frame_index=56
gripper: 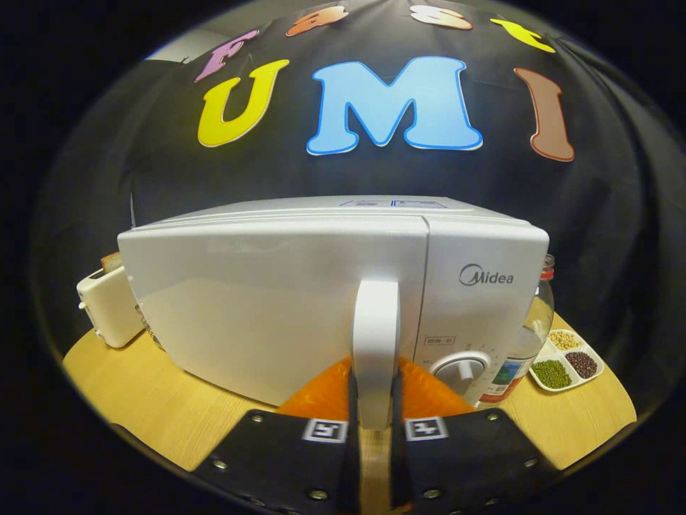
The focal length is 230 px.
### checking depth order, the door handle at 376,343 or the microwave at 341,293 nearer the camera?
The door handle

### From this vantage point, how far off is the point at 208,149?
507 millimetres

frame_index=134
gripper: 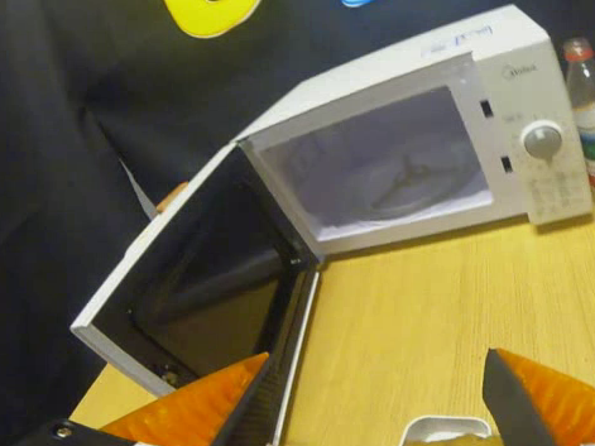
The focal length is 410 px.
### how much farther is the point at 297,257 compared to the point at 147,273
245 millimetres

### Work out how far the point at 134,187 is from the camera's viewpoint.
1192 millimetres

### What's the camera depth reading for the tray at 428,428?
272 millimetres

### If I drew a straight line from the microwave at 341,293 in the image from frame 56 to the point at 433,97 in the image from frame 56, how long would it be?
480 millimetres

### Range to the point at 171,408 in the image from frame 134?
107 millimetres

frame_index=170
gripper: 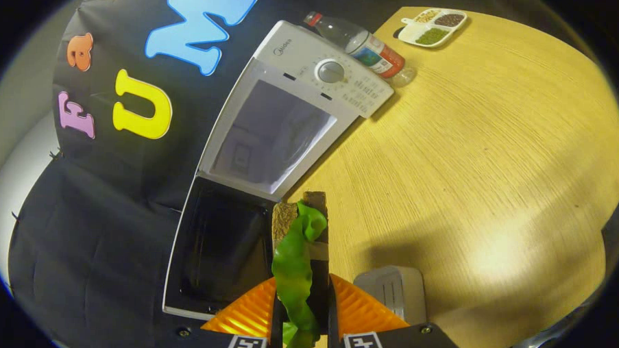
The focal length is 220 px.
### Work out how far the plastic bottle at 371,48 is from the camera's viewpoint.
289 millimetres

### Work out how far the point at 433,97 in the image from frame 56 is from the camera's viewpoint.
336 millimetres

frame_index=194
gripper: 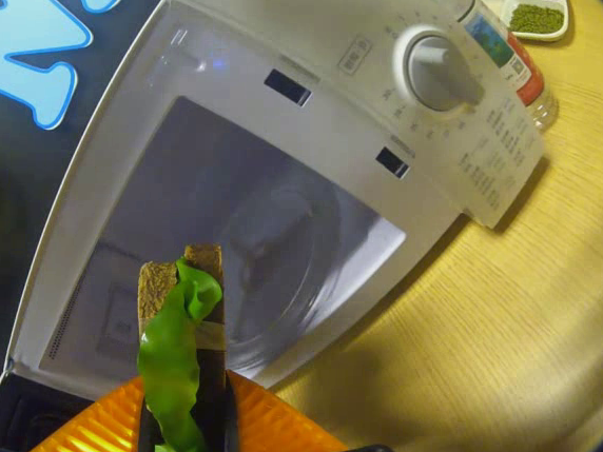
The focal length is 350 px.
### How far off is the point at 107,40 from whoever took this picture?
340 millimetres

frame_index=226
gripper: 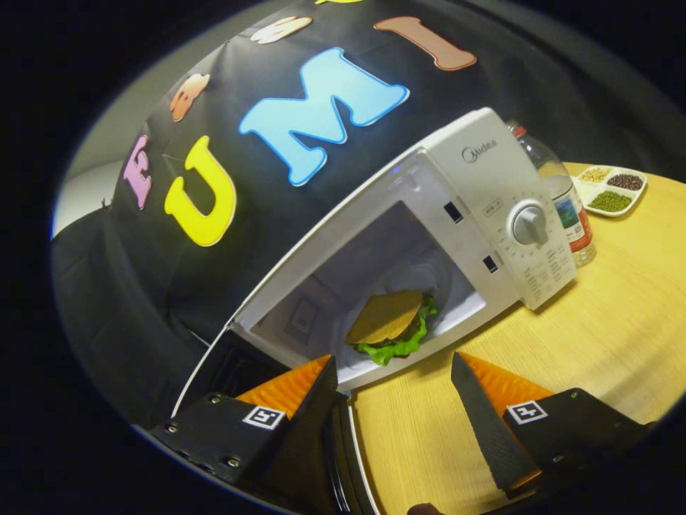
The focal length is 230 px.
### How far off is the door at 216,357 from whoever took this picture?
216 millimetres

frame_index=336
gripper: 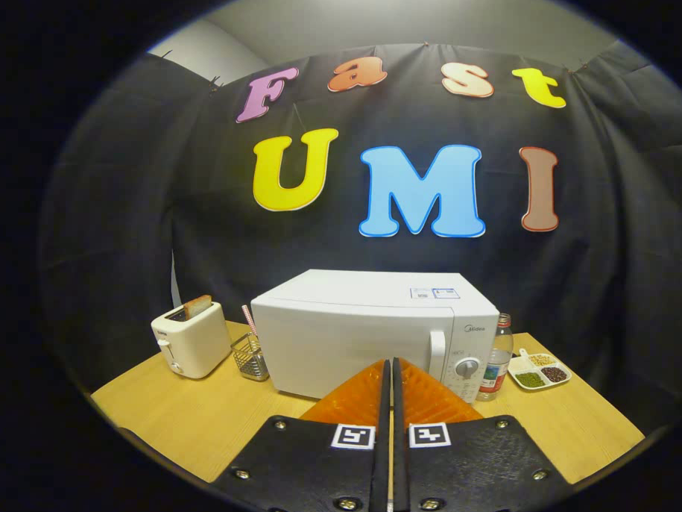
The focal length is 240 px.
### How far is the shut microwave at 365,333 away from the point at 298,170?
627 millimetres

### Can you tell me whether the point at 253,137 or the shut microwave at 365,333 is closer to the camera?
The shut microwave at 365,333

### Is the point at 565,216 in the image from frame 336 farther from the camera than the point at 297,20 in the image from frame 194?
Yes

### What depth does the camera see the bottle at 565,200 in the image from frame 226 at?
146 millimetres

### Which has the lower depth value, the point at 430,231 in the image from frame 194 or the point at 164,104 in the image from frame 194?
The point at 164,104 in the image from frame 194

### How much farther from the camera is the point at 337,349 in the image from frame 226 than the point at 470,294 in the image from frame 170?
231 millimetres

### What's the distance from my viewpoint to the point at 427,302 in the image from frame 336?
350 millimetres

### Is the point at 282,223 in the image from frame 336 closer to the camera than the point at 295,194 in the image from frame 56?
No

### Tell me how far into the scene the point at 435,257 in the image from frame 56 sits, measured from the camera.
98 millimetres

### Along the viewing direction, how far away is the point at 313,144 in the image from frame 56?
440 millimetres

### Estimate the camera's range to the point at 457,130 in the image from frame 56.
348 millimetres

